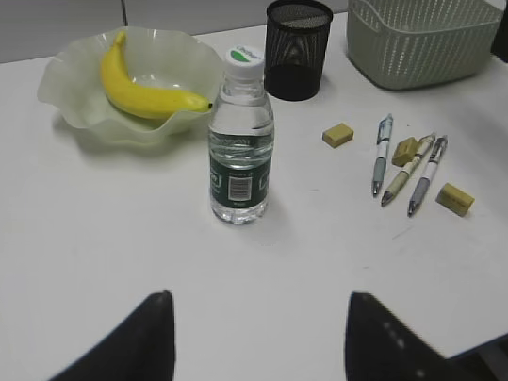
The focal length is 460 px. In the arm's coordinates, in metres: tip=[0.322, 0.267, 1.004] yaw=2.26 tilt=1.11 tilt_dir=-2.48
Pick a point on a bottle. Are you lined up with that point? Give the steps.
Bottle: pixel (242, 152)
Spot straight below the gripper: below the image
Gap right in the image ≈ -0.001 m
Gap up in the image ≈ 0.233 m
Image right, in the arm's axes = (cos(yaw), sin(yaw)) = (cos(2.26), sin(2.26)) = (-0.636, 0.772)
Image up, in the arm's axes = (-sin(yaw), cos(yaw)) = (-0.772, -0.636)
Move = gap right · image right + gap up · image up = -0.001 · (-0.636, 0.772) + 0.233 · (-0.772, -0.636) = (-0.179, -0.149) m
Target = tip + move = (0.322, 0.267) + (-0.179, -0.149) = (0.143, 0.118) m
Length of the move = √((-0.179)² + (-0.149)²) = 0.233 m
Lined up (within 0.02 m)? 0.233 ≥ 0.02, so no
